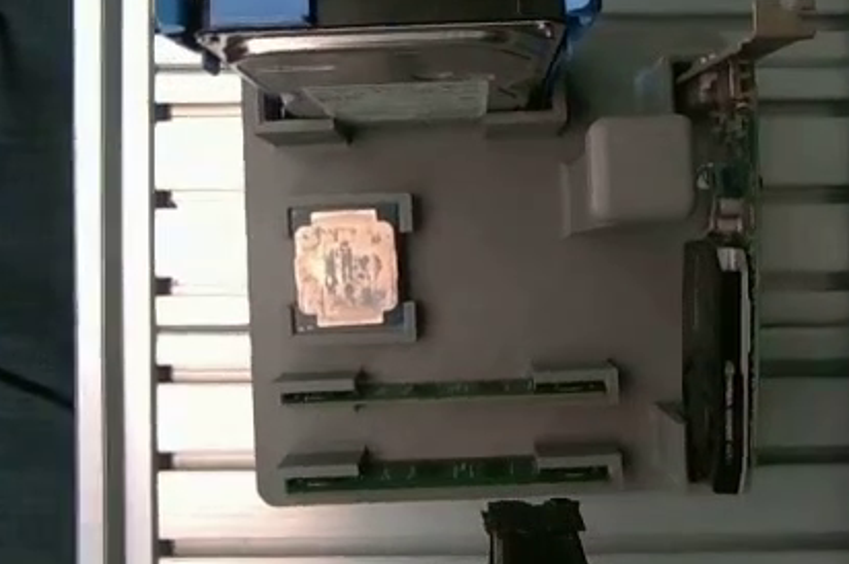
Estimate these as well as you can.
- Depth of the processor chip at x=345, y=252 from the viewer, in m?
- Around 0.347 m
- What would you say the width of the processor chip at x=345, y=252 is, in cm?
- Around 4.3 cm
